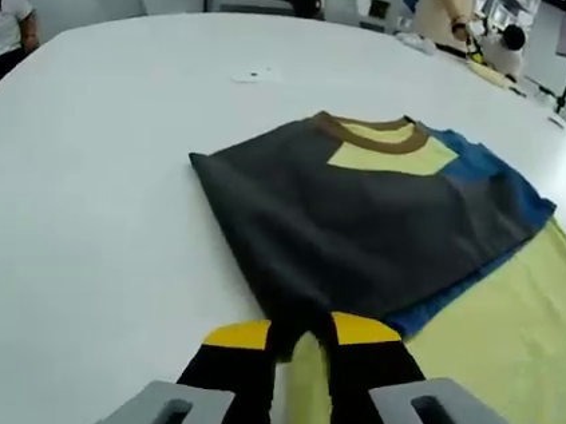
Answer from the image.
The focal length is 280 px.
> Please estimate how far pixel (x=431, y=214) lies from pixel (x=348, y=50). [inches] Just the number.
20.0
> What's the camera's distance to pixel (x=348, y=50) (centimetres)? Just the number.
54.6
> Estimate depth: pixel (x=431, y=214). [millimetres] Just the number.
191
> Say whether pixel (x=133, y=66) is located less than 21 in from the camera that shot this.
Yes.
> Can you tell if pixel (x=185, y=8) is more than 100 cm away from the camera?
Yes.
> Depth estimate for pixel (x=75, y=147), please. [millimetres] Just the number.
194
